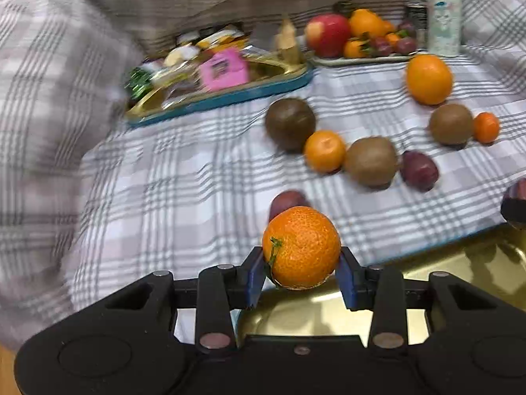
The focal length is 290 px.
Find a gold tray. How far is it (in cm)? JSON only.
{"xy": [514, 275], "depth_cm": 24.3}
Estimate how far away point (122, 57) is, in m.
0.435
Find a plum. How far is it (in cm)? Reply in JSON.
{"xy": [521, 190], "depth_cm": 19.6}
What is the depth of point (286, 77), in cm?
40.9
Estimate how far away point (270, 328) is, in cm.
24.2
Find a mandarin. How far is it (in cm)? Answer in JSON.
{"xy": [301, 247], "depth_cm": 13.3}
